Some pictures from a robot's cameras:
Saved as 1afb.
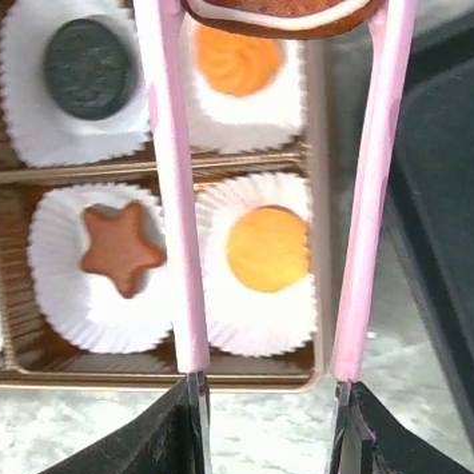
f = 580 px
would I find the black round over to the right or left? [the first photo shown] Left
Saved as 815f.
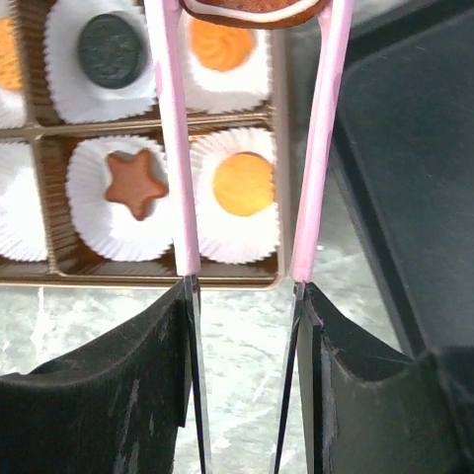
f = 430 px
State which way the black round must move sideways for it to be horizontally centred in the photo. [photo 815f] Right
